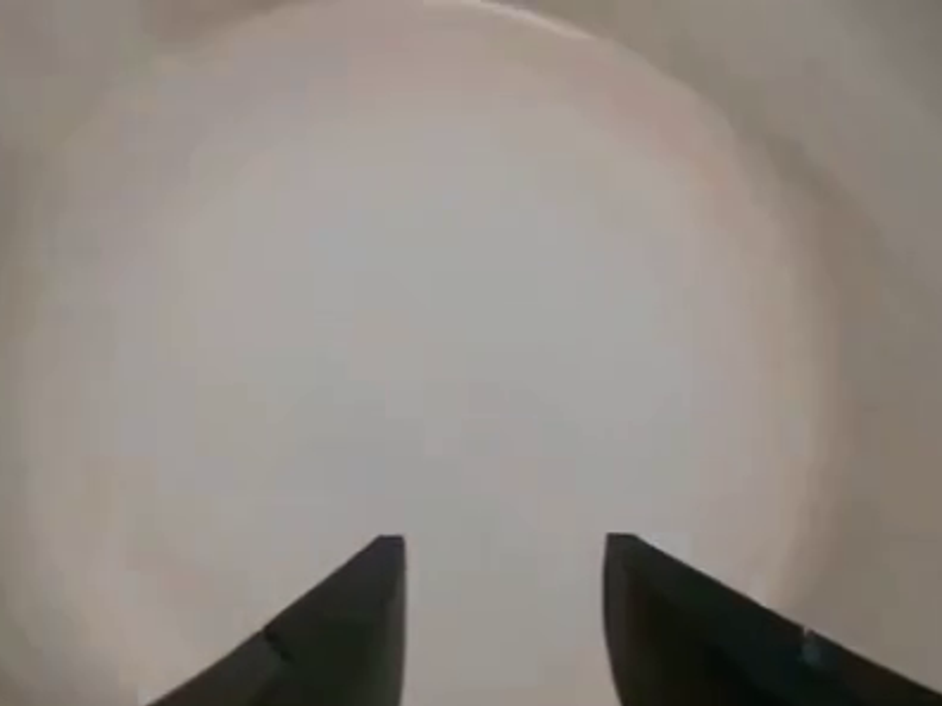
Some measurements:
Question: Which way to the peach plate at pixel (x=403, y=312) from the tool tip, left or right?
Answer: Confirmed: left.

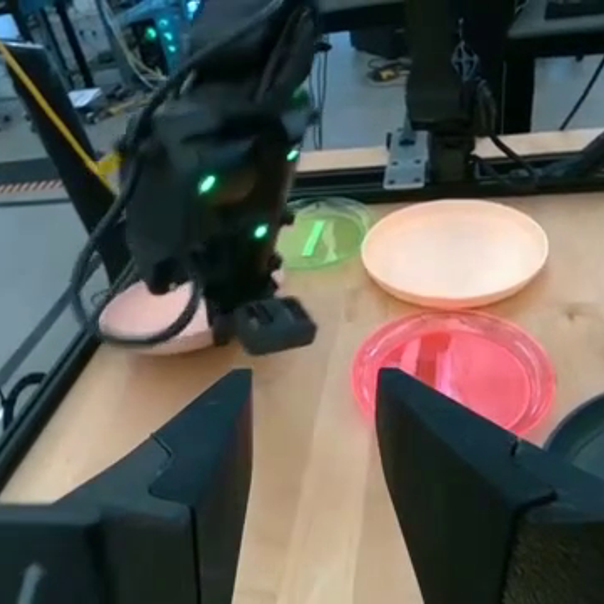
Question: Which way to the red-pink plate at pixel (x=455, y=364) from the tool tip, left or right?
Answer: Confirmed: right.

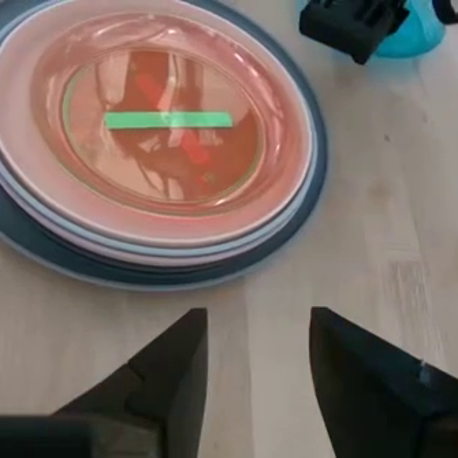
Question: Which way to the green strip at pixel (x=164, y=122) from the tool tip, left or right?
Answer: Confirmed: left.

